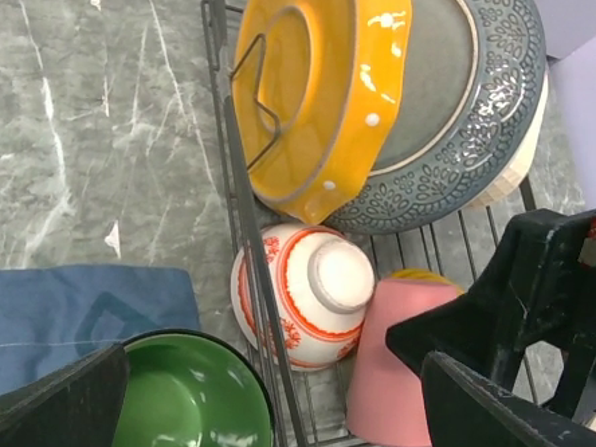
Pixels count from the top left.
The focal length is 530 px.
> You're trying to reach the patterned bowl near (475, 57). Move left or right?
Right
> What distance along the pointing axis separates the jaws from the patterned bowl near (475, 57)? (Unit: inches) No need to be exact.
Around 10 in
